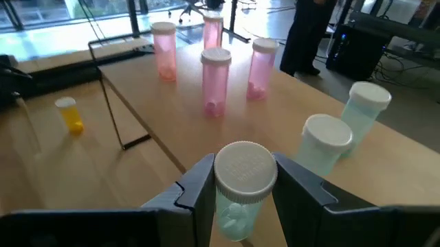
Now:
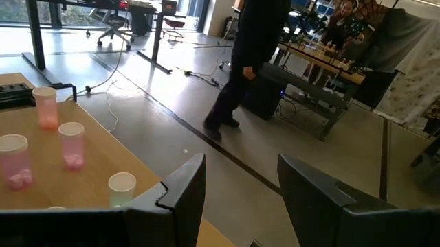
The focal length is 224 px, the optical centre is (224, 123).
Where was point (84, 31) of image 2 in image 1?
[166, 12]
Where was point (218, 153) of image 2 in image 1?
hidden
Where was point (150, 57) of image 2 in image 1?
[227, 28]
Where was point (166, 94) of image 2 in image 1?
hidden
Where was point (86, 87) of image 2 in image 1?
hidden
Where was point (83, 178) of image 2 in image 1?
[271, 107]
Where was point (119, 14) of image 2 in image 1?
out of view
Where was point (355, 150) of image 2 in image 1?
out of view
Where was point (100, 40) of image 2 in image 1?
[180, 17]
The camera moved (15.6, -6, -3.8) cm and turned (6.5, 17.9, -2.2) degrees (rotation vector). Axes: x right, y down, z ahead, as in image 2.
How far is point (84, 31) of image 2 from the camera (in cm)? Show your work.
Match in image 1: (166, 12)
Lens distortion: small
Corrected for the turn = (166, 12) rotated by (-6.5, -17.9, 2.2) degrees = (92, 26)
Shift in x = 92 - 84 = 8 px, too small to triangulate
Estimated depth ≈ 341.3 cm
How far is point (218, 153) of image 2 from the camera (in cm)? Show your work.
Match in image 1: hidden, so can't triangulate
Estimated depth ≈ 198.9 cm
